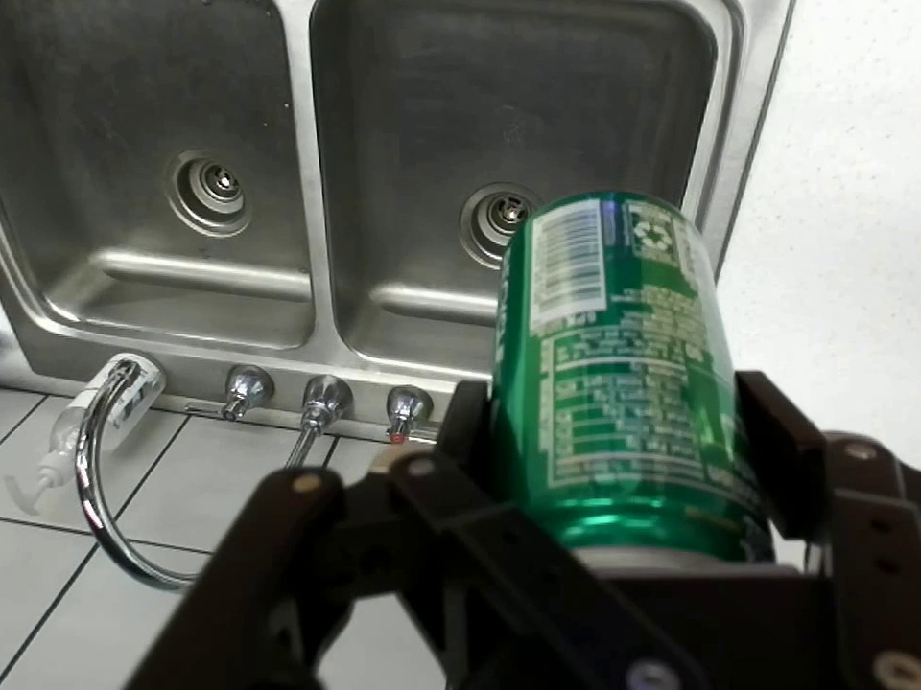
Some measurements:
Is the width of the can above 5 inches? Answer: no
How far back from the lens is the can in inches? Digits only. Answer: 5.4
